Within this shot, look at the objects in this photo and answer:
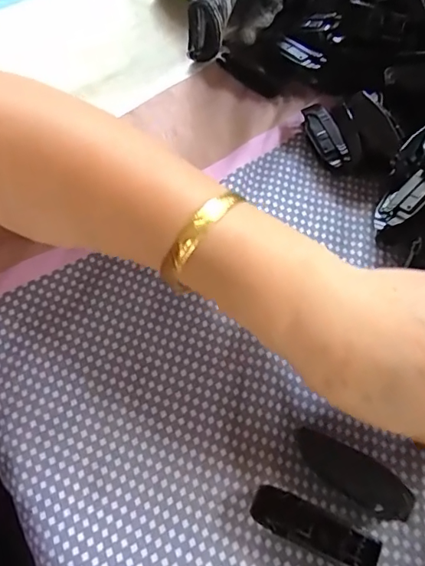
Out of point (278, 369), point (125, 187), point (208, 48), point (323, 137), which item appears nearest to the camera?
point (125, 187)

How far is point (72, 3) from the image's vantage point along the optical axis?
37.2 centimetres

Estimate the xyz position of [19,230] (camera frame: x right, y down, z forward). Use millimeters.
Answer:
(-98, -27, 256)

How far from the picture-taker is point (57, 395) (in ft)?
0.823

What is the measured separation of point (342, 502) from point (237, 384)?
7.1cm

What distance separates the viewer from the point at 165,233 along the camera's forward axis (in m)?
0.227

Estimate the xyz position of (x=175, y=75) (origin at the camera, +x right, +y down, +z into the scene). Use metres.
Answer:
(-0.026, -0.147, 0.341)

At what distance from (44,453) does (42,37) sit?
0.288 meters

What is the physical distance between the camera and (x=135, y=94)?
0.336 metres

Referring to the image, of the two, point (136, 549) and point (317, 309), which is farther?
point (136, 549)

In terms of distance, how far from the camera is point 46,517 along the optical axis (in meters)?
0.233

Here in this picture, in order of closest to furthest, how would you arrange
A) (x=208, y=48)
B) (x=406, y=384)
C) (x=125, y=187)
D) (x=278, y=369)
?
(x=406, y=384) < (x=125, y=187) < (x=278, y=369) < (x=208, y=48)

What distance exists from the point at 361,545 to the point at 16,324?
0.194 m

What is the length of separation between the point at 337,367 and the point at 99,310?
131mm

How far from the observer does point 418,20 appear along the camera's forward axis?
29.3 centimetres

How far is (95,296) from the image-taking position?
26.9cm

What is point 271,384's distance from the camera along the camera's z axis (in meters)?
0.248

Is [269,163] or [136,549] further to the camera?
[269,163]

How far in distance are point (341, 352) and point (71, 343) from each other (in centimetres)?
13.9

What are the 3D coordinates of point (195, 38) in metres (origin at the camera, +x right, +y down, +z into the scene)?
(-0.012, -0.166, 0.326)

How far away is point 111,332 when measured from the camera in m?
0.262

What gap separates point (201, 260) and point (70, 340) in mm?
94

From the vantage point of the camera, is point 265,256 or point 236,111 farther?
point 236,111
